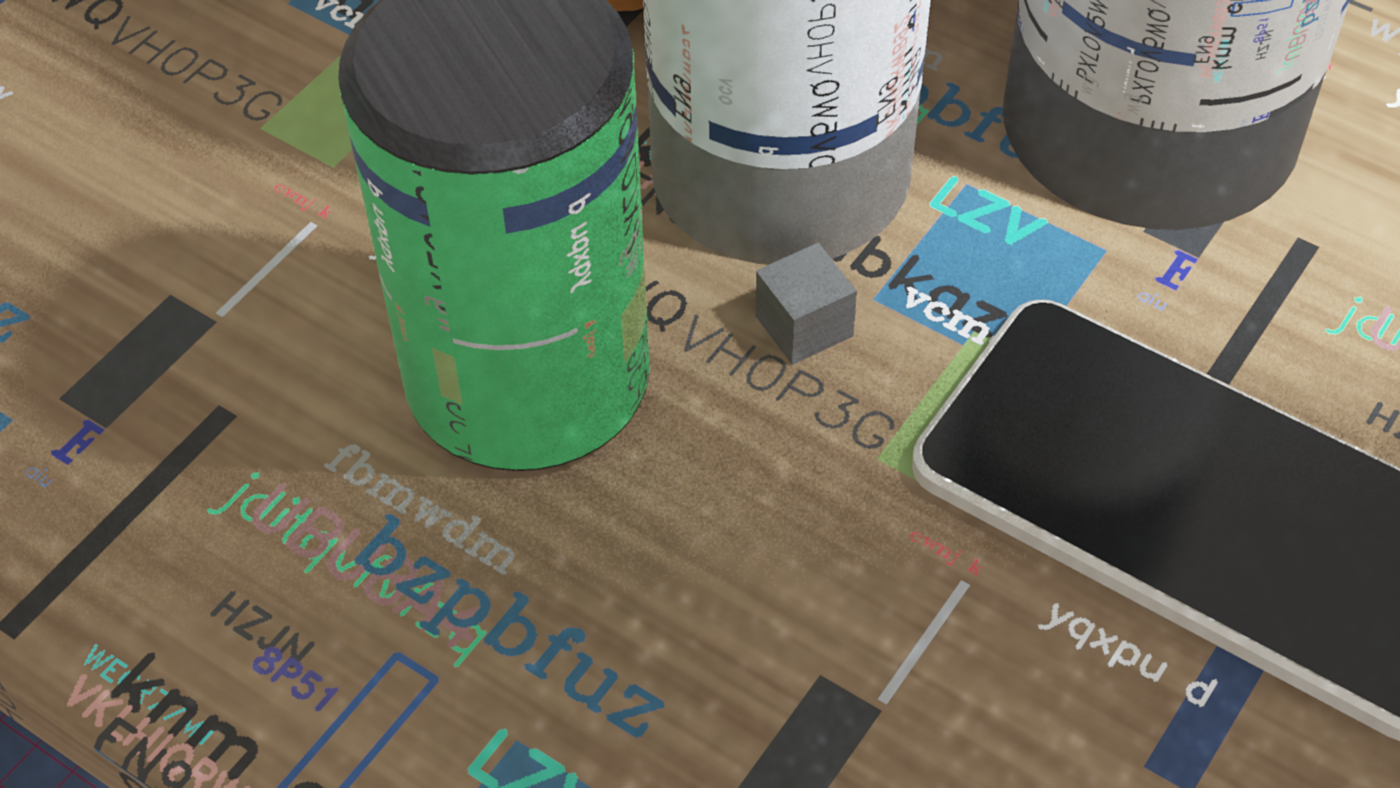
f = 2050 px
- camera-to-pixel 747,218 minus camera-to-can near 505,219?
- 110 mm
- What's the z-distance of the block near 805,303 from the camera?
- 542 mm
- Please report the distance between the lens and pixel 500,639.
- 505 mm
